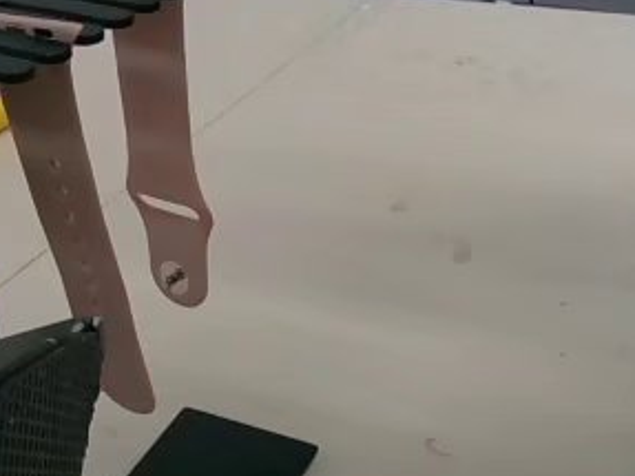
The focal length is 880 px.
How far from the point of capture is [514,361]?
32.9cm

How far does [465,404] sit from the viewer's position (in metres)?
0.311

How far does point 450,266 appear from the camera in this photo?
38.7 cm

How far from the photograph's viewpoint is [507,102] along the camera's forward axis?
554 millimetres

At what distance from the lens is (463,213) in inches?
16.81

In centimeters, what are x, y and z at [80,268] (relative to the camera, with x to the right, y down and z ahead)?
(-5.2, 0.7, 19.3)

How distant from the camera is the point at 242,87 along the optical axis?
0.591m

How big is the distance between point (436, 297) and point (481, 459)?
0.093 metres

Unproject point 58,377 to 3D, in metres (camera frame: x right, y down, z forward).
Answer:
(-0.026, 0.014, 0.089)

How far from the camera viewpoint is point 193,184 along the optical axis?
216 mm

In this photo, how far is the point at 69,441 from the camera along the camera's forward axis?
0.297 feet

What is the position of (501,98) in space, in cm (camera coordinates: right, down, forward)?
(11.7, -8.9, 55.8)

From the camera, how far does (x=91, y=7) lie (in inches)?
7.15
